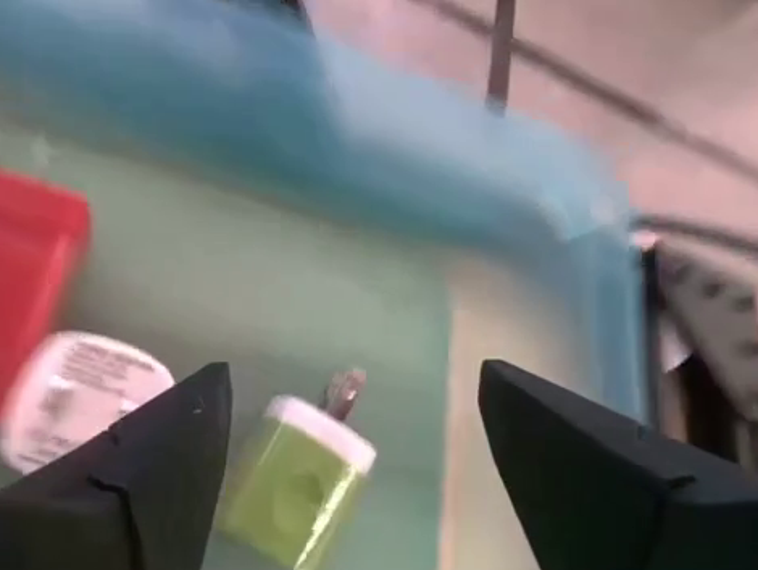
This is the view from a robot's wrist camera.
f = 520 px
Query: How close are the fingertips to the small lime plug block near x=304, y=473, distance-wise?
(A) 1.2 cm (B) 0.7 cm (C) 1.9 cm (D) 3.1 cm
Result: (D) 3.1 cm
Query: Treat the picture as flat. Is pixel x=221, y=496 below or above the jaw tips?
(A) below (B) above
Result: (A) below
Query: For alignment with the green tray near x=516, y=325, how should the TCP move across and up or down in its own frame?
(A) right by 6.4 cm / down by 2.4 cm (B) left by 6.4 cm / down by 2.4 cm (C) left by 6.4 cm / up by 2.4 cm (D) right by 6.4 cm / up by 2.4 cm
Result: (A) right by 6.4 cm / down by 2.4 cm
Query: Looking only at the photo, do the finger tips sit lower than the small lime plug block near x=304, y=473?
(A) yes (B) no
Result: (B) no
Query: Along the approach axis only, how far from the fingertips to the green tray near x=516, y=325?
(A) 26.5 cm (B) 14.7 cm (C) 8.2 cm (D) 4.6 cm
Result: (C) 8.2 cm
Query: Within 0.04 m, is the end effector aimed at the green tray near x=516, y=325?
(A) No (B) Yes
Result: (A) No
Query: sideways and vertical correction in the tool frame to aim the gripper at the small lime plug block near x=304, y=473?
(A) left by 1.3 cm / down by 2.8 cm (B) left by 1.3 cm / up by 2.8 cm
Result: (A) left by 1.3 cm / down by 2.8 cm
